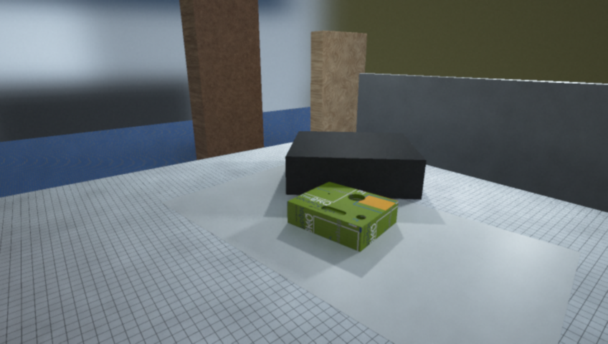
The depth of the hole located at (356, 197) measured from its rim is 1 cm.
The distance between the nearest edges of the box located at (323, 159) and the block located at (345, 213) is 2 cm.
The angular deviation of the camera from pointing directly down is 71°.
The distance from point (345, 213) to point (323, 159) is 14 cm.
